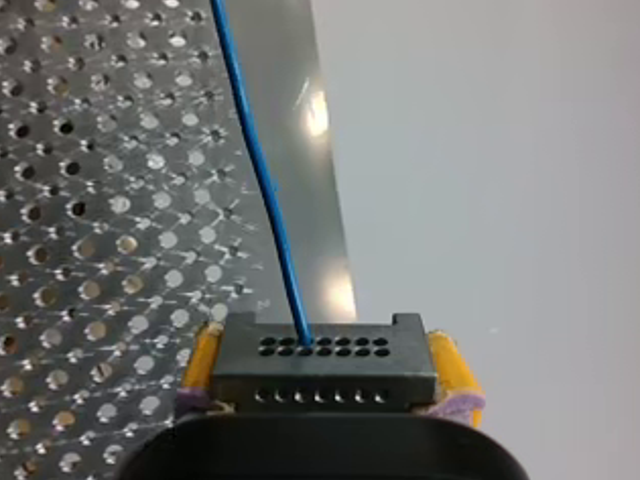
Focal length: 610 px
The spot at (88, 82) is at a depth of 30.4 cm.
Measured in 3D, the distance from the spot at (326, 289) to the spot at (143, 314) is 9.4 cm.
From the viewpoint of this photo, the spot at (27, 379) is 28.6 cm away.
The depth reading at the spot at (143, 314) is 30.1 cm.
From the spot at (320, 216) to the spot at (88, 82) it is 13.3 cm.
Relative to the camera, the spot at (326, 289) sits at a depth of 32.3 cm.
